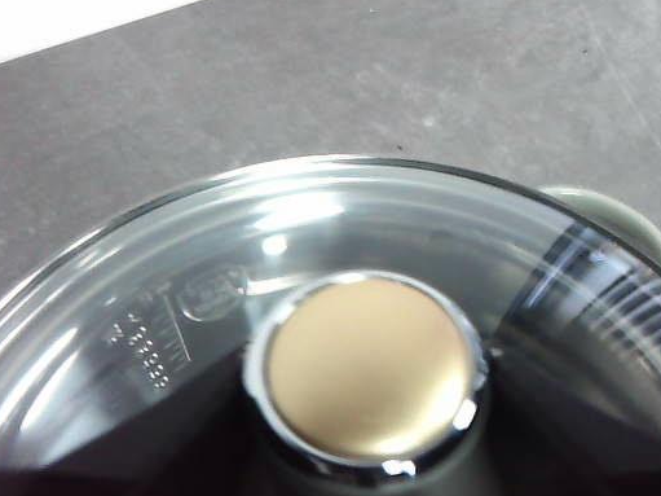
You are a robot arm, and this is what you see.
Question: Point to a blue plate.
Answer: Blue plate not found.

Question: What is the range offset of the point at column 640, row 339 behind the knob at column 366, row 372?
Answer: Approx. 5.6 cm.

